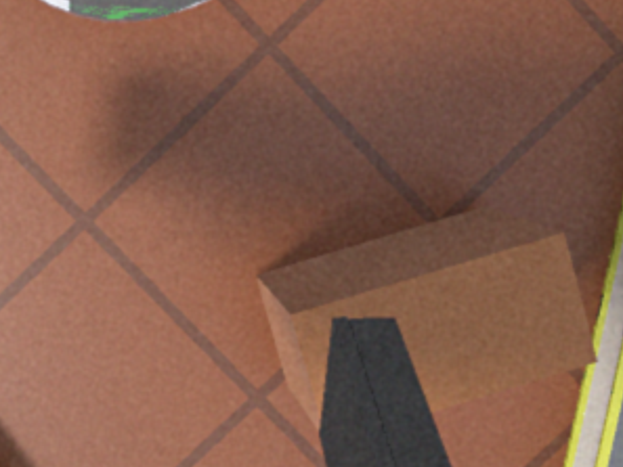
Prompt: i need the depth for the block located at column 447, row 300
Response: 20.5cm.

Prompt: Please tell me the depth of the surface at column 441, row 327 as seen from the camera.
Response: 20.5cm.

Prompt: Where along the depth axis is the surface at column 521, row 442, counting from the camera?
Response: 25.2cm.

